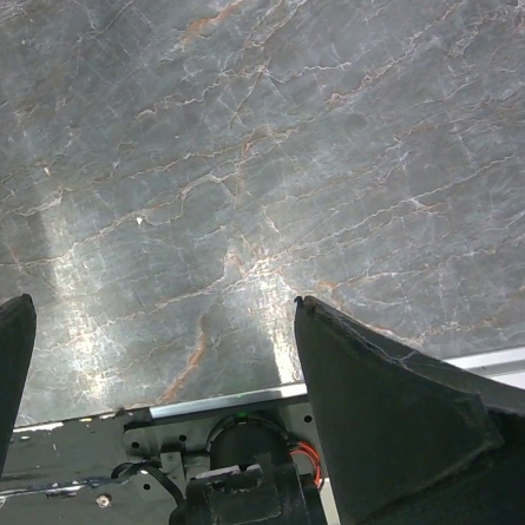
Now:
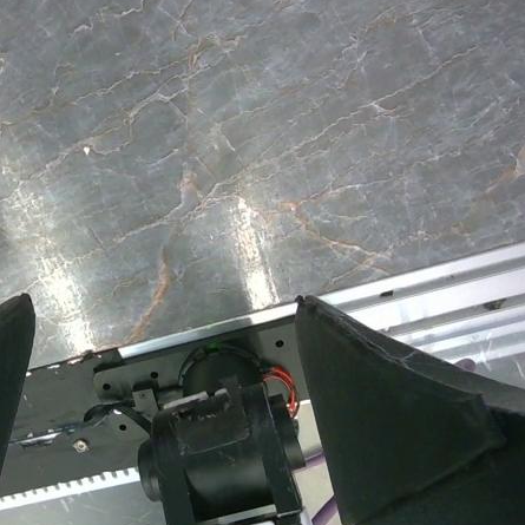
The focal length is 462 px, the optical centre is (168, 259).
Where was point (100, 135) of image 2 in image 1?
[153, 207]
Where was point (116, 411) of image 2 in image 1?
[143, 471]
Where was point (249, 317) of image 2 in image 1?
[279, 390]
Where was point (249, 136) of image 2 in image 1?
[293, 219]
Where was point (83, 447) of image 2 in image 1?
[105, 503]
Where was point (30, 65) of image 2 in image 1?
[95, 141]
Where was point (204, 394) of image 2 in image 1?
[237, 468]
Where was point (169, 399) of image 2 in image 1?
[196, 463]
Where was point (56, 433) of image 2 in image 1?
[80, 485]
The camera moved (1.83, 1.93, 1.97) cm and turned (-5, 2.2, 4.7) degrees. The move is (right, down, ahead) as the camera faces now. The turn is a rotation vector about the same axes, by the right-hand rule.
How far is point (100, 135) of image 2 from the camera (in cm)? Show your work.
Match in image 1: (153, 207)
Lens distortion: small
With the camera's turn undone = (153, 207) rotated by (5, -2.2, -4.7) degrees = (129, 168)
Parallax in y = 168 - 135 = 33 px
Pixels from centre = 168 - 259 = -91 px
Depth = (focal length * move down - pixels from centre * move ahead) / parallax = (462 * 1.93 - (-91) * 1.97) / 33 = (891.66 - (-179.27)) / 33 = 1070.93 / 33 = 32.5 cm
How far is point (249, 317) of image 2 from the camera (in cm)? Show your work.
Match in image 1: (279, 390)
Lens distortion: small
With the camera's turn undone = (279, 390) rotated by (5, -2.2, -4.7) degrees = (267, 338)
Parallax in y = 338 - 317 = 21 px
Pixels from centre = 338 - 259 = 79 px
Depth = (focal length * move down - pixels from centre * move ahead) / parallax = (462 * 1.93 - 79 * 1.97) / 21 = (891.66 - 155.63) / 21 = 736.03 / 21 = 35.0 cm
